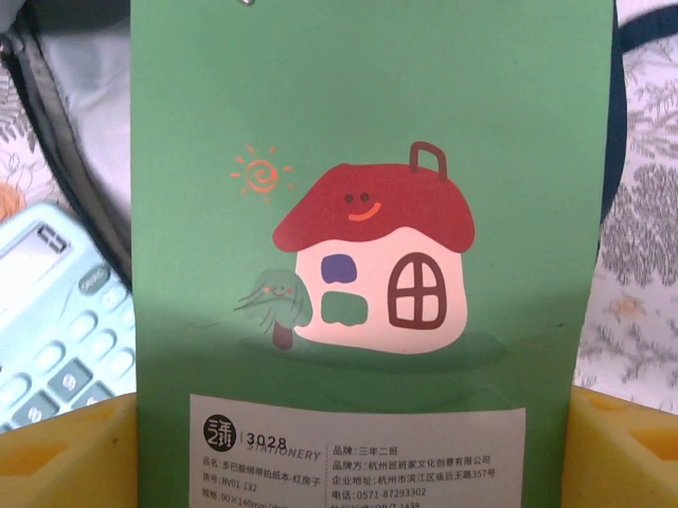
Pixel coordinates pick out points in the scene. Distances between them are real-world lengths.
Prompt: Could you work out the distance between pixel (496, 217) and pixel (74, 341)?
Response: 22.3 centimeters

Prompt: At what distance from the camera does pixel (632, 82) appear?
Response: 28.1 centimeters

Prompt: Checking: how far is pixel (457, 447) from my camera right now?
Response: 7.9 centimeters

Prompt: How far off is pixel (496, 217) from whoever took this picture?
Response: 7.8 centimeters

Prompt: Depth reading at pixel (74, 341)?
Response: 21.4 centimeters

Prompt: How far from the camera would you say pixel (121, 415) is?
Response: 8.1 centimeters

Prompt: How far is pixel (435, 385) from me, looking through this camera?
Response: 7.8 centimeters

